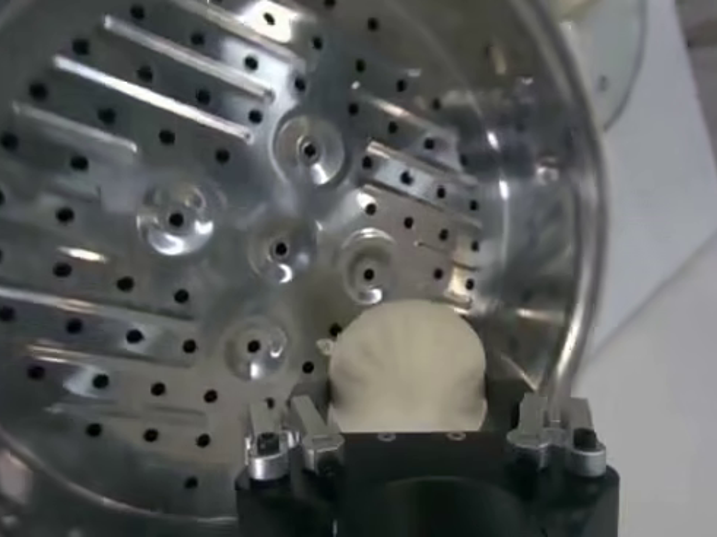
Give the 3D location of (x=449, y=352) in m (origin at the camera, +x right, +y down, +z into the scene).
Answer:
(0.043, 0.040, 0.228)

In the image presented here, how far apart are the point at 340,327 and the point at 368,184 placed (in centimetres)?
7.9

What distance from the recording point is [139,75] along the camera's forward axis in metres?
0.216

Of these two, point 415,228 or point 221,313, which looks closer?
point 221,313

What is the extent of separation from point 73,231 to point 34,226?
14 millimetres

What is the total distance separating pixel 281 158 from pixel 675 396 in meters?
0.422

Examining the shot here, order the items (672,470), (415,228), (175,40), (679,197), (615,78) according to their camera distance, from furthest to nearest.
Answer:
(679,197) > (615,78) > (672,470) > (415,228) > (175,40)

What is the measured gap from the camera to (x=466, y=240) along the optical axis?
0.938 feet

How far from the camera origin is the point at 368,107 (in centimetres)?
25.6

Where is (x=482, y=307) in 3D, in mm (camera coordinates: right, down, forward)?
(76, 24, 292)

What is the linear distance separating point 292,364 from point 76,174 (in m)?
0.133

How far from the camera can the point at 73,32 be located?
205 mm

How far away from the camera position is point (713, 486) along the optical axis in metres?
0.351

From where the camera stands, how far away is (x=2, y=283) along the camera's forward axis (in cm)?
20.8

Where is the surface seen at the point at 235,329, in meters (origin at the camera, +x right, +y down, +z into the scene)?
(-0.061, 0.030, 0.246)

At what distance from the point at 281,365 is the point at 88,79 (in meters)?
0.156

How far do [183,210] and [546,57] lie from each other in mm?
184

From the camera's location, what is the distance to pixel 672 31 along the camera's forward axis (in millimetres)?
530

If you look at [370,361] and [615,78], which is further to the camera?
[615,78]

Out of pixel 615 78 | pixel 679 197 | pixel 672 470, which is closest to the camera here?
pixel 672 470

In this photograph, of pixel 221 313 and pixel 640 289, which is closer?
pixel 221 313

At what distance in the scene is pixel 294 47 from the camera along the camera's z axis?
23.8 centimetres

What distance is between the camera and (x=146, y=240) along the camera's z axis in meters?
0.226
